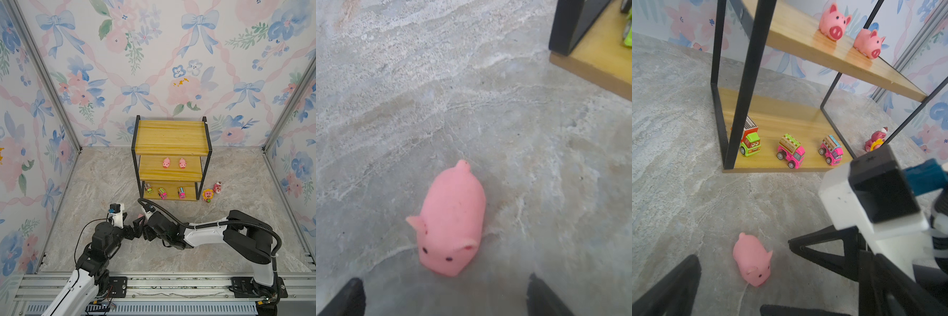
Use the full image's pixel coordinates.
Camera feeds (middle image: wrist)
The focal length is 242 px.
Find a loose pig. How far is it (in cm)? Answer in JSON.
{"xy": [451, 222], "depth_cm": 10.7}
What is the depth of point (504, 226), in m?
0.13
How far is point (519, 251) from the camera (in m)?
0.12
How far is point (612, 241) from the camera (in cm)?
11.5
